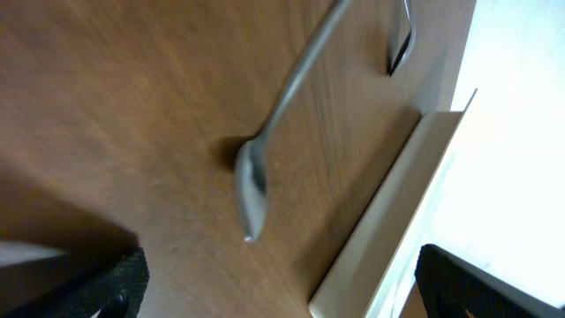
The straight-line distance between the gripper tips and the metal spoon at 250,162 is 4.1 cm.
From the current fingertip position, the metal utensil at 407,48 is reached by moving 8.6 cm right, 5.5 cm up and 14.0 cm forward.
